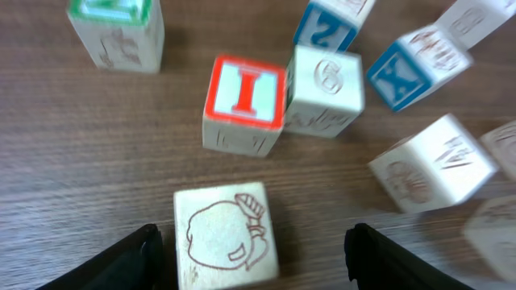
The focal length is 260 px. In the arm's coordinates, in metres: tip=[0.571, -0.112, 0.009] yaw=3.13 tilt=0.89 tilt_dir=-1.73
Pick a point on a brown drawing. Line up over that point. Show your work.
Brown drawing: at (228, 246)
Going straight down, the gripper lands at: (255, 238)
Offset right in the image ~ -0.011 m
Offset up in the image ~ -0.003 m
Image right, in the arm's axes = (cos(yaw), sin(yaw)) = (cos(3.13), sin(3.13)) = (-1.000, 0.012)
Image up, in the arm's axes = (-sin(yaw), cos(yaw)) = (-0.012, -1.000)
Move = offset right * image right + offset up * image up = -0.011 * (-1.000, 0.012) + (-0.003) * (-0.012, -1.000) = (0.011, 0.003) m
Goal = tip + move = (0.571, -0.112) + (0.011, 0.003) = (0.582, -0.109) m
Distance to move = sqrt(0.011**2 + 0.003**2) = 0.011 m
Lined up before the move (within 0.02 m)? 0.011 < 0.02, so yes
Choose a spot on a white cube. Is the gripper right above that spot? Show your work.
White cube: at (325, 95)
Going straight down, the gripper lands at: (255, 238)
Offset right in the image ~ 0.025 m
Offset up in the image ~ 0.055 m
Image right, in the arm's axes = (cos(yaw), sin(yaw)) = (cos(3.13), sin(3.13)) = (-1.000, 0.012)
Image up, in the arm's axes = (-sin(yaw), cos(yaw)) = (-0.012, -1.000)
Move = offset right * image right + offset up * image up = 0.025 * (-1.000, 0.012) + 0.055 * (-0.012, -1.000) = (-0.026, -0.055) m
Goal = tip + move = (0.571, -0.112) + (-0.026, -0.055) = (0.545, -0.167) m
Distance to move = sqrt((-0.026)**2 + (-0.055)**2) = 0.061 m
Lined up (within 0.02 m)? 0.061 >= 0.02, so no
